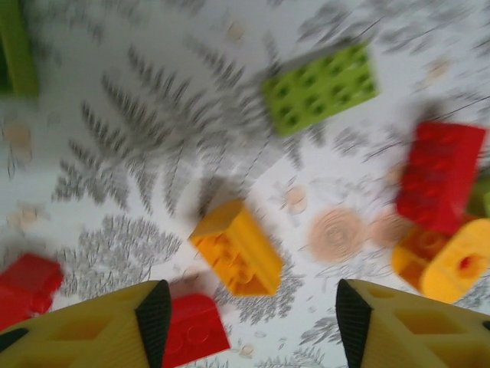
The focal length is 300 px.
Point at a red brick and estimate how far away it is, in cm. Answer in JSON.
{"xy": [192, 330], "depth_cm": 17.1}
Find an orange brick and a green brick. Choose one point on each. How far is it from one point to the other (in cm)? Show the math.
Orange brick: pixel (236, 247), depth ≈ 14.8 cm
Green brick: pixel (321, 86), depth ≈ 16.4 cm
Offset across the image ≈ 9.7 cm
Depth offset = 16.4 − 14.8 = 1.6 cm
Straight-line distance = √(offset across the image² + depth offset²) = √(9.7² + 1.6²) = 9.8 cm
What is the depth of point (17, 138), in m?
0.15
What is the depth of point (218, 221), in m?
0.16
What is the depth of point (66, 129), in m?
0.15
